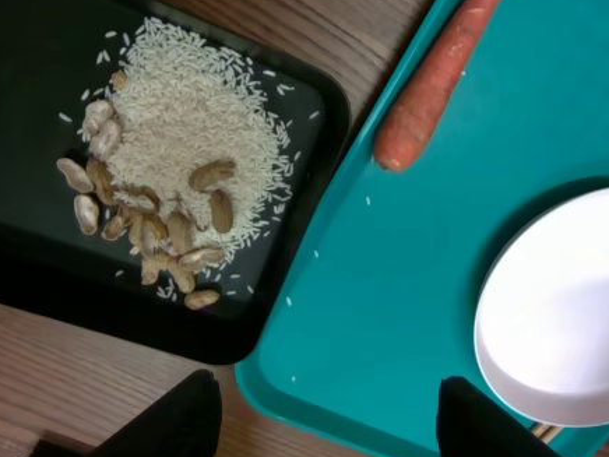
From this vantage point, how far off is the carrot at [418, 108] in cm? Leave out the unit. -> 25
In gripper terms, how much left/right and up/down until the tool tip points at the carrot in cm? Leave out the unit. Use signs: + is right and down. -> 5, -2
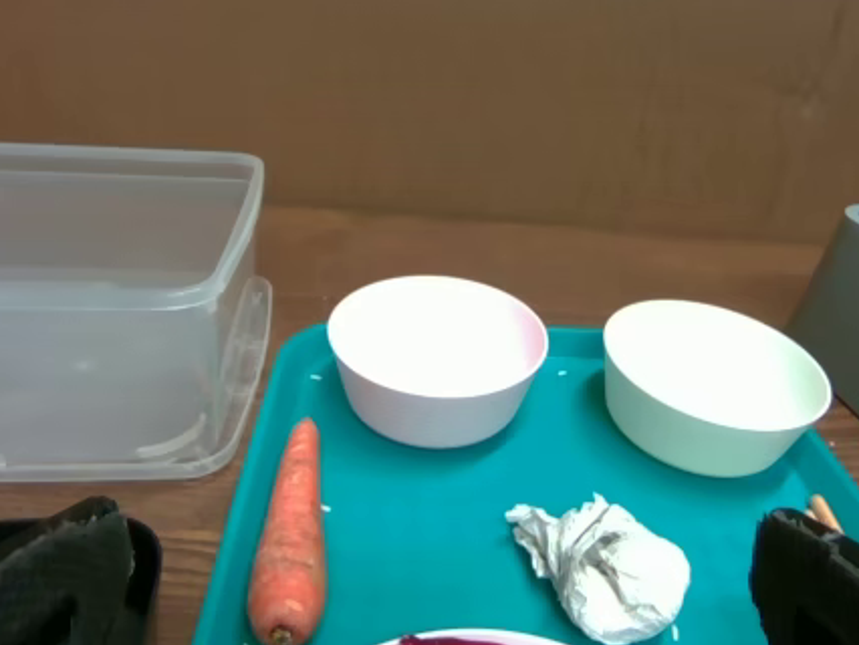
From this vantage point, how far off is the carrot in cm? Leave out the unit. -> 24
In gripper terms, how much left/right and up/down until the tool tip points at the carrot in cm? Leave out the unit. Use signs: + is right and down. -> -6, 12
